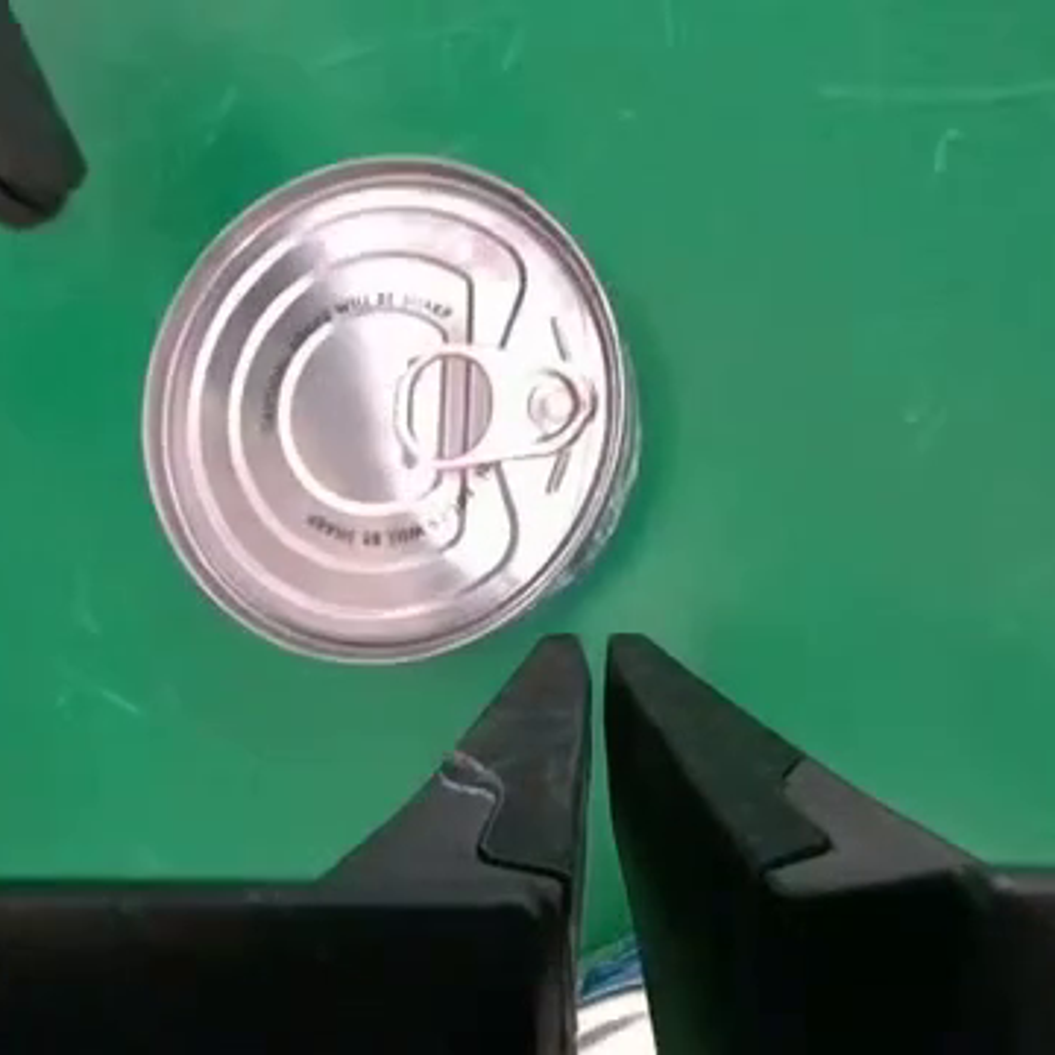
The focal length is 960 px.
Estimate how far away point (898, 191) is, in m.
0.173
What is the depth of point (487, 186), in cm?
15.9
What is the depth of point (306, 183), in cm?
16.5
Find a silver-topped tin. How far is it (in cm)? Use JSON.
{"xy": [391, 385], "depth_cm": 16.0}
